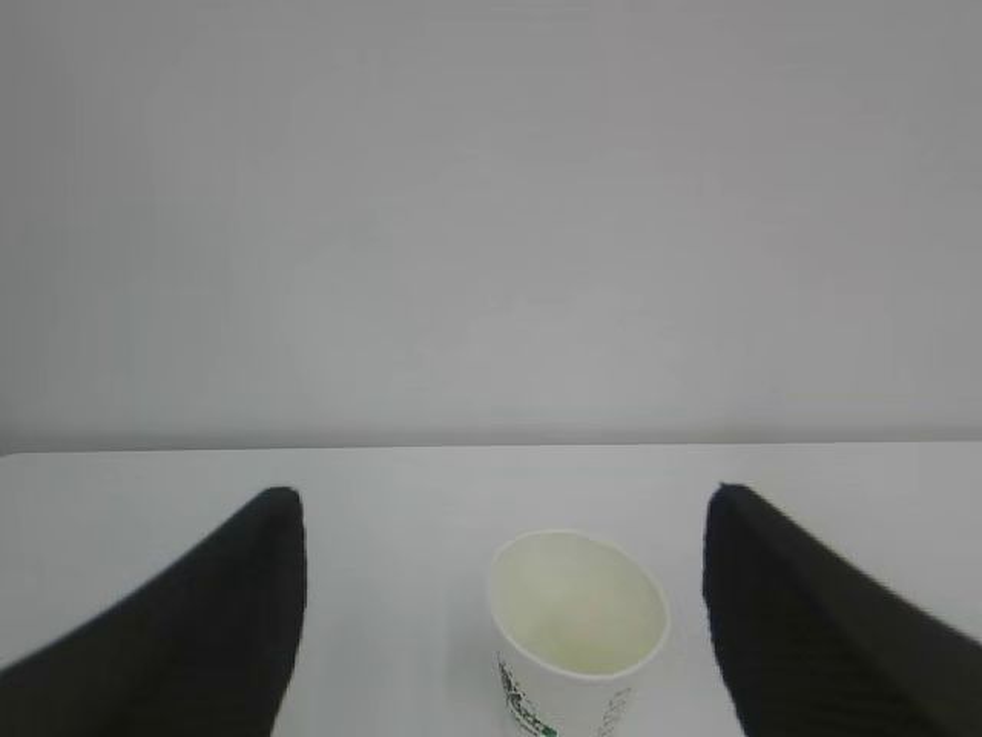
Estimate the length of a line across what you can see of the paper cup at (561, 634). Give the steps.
Real size: about 7.8 cm
Edge pixels: (499, 634), (666, 634)
Size in pixels = 666 - 499 = 167 px
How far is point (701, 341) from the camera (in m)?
0.615
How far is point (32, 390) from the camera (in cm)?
62.3
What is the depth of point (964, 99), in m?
0.506
